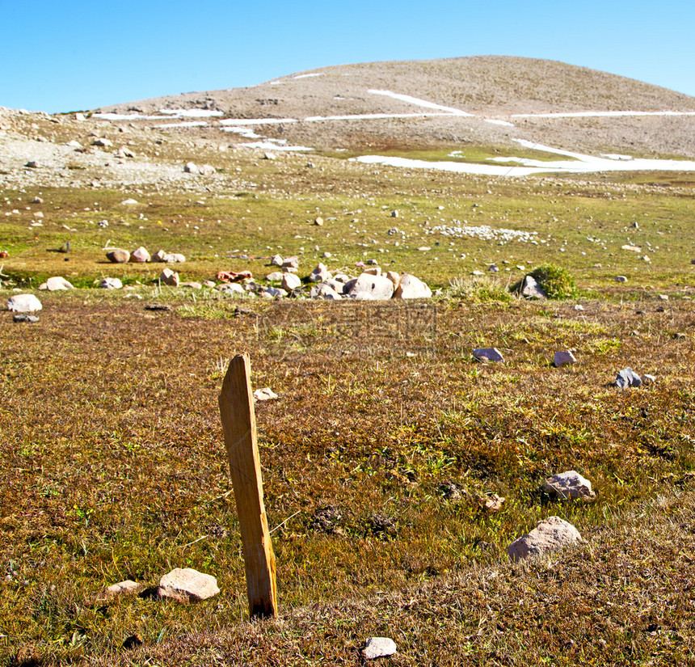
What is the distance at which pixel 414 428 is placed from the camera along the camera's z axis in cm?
519

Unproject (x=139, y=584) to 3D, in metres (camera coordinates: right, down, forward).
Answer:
(-1.32, 1.59, 3.51)

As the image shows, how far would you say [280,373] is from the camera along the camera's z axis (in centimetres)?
690

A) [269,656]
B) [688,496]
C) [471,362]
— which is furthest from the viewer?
[471,362]

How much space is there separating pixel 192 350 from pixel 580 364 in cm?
526

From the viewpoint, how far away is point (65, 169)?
27859mm

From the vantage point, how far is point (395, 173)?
37.3 meters

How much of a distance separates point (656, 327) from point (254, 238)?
15.0m

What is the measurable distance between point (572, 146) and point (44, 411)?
68.9m

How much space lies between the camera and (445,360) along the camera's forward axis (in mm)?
7445

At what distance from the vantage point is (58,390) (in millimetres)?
6219

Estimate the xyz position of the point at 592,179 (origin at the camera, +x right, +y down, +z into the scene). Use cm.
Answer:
(1929, -1207, 4353)

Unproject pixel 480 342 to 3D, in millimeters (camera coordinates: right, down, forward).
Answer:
(1985, 133, 8266)

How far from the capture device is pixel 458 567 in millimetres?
3562

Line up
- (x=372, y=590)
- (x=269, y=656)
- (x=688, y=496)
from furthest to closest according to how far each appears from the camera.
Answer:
(x=688, y=496), (x=372, y=590), (x=269, y=656)

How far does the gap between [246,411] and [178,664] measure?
4.23ft

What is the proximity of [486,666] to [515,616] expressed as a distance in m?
0.38

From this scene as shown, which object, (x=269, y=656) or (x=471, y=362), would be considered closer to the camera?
(x=269, y=656)

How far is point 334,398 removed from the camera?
19.7 ft

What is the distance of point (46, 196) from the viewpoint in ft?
78.8

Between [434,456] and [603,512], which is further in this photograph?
[434,456]

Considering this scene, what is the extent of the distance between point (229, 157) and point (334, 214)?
15.0m

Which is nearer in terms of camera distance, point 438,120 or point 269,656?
point 269,656
